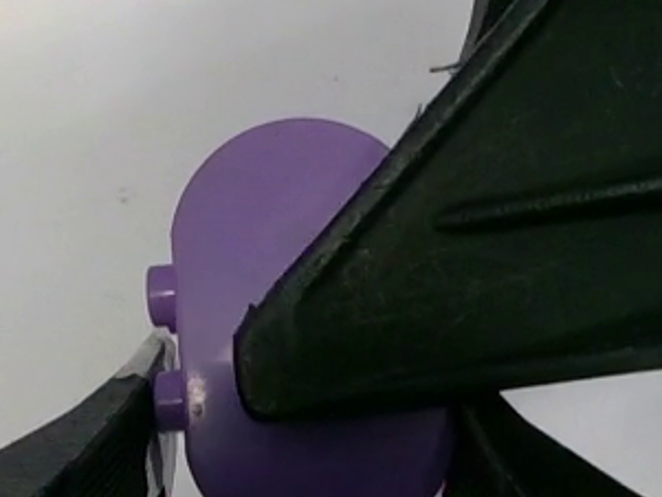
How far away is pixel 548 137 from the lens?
0.391 feet

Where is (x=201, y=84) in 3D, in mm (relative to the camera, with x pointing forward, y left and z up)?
(486, 73, 92)

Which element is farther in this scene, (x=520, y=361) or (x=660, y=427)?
(x=660, y=427)

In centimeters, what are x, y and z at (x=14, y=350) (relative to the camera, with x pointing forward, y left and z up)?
(40.1, 14.7, -4.8)

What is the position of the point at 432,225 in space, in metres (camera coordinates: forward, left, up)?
(0.117, -0.014, 0.003)

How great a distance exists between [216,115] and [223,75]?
0.027 meters

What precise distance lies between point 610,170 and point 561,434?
39.0 centimetres

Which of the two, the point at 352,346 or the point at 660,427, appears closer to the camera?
the point at 352,346

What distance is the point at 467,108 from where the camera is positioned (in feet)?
0.390

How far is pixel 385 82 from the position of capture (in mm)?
529

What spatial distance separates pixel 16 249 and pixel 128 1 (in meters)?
0.163

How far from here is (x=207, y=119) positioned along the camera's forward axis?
47.9cm

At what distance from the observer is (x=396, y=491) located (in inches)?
4.85

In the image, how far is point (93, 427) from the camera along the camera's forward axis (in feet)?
0.342

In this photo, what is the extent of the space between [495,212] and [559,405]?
0.397 metres

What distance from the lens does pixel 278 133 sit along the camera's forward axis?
0.136 metres

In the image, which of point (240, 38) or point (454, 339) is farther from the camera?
point (240, 38)

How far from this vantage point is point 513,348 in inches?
4.55

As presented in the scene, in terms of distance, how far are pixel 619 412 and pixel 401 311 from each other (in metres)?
0.423

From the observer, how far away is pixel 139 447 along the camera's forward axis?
11.3cm

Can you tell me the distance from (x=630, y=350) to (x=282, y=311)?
4.7cm
